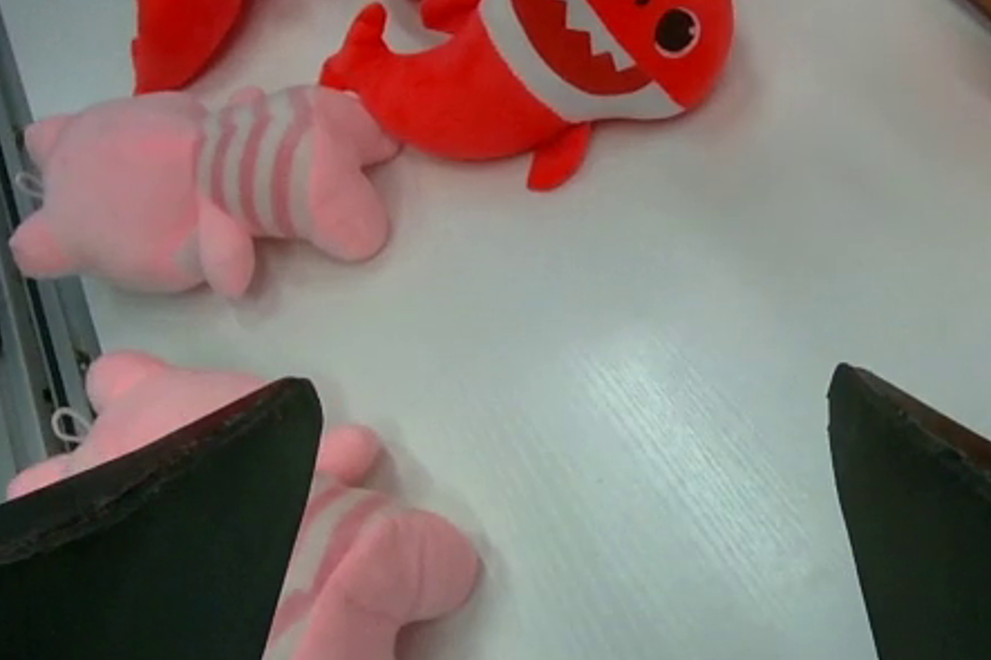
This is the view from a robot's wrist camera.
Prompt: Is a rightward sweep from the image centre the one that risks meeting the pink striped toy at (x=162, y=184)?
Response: no

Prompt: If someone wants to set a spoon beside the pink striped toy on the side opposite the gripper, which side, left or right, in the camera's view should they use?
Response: left

